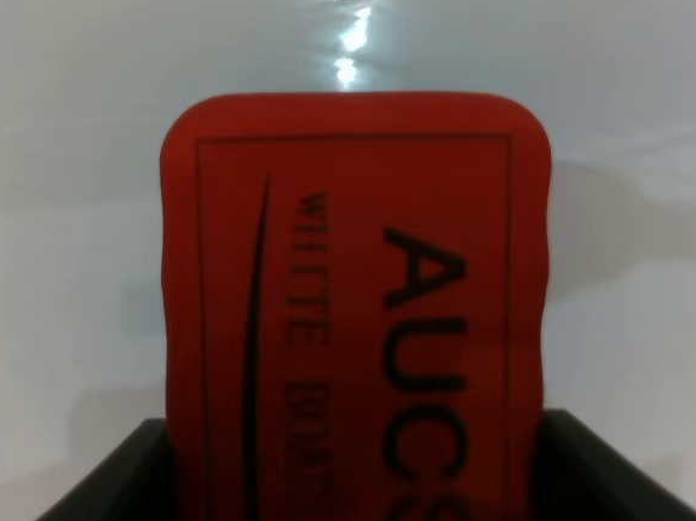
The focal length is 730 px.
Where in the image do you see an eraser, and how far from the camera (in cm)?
(358, 302), 9.8 cm

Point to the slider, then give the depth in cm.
Can't see any slider.

